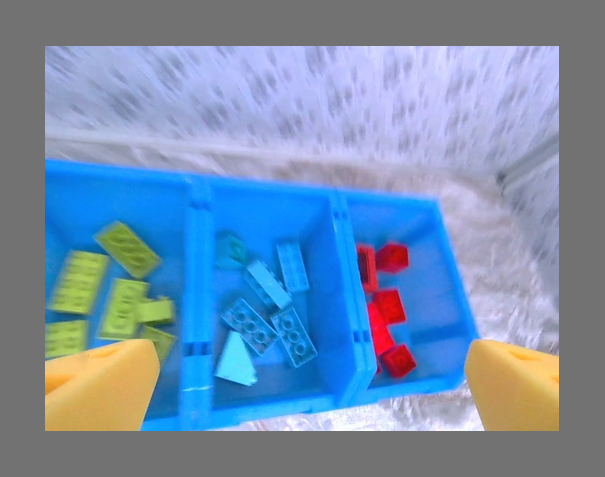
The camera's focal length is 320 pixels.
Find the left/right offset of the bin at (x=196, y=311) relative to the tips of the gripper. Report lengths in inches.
left 3.8
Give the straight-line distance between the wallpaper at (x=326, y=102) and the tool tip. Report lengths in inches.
17.4
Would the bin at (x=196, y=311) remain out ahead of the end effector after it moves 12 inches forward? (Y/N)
N
